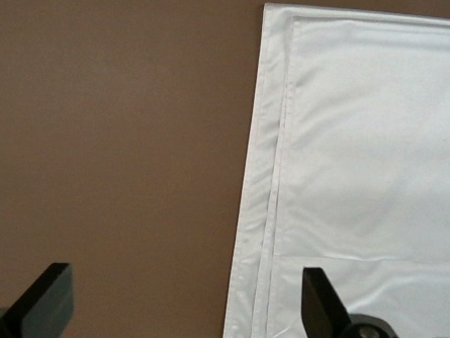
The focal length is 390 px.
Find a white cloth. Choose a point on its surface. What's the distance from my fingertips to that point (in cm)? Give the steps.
Where the fingertips would meet: pixel (187, 285), depth ≈ 16.4 cm
White cloth: pixel (387, 178), depth ≈ 58.1 cm
Ahead = object depth − fingertip depth = 58.1 − 16.4 = 41.7 cm
Right of the fingertips ≈ 27.1 cm
Down from the fingertips ≈ 0.0 cm
Distance = √(ahead² + right² + down²) = √(41.7² + 27.1² + 0.0²) = 49.7 cm
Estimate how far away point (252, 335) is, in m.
0.603
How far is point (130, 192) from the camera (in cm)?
59.4
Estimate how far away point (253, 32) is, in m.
0.573
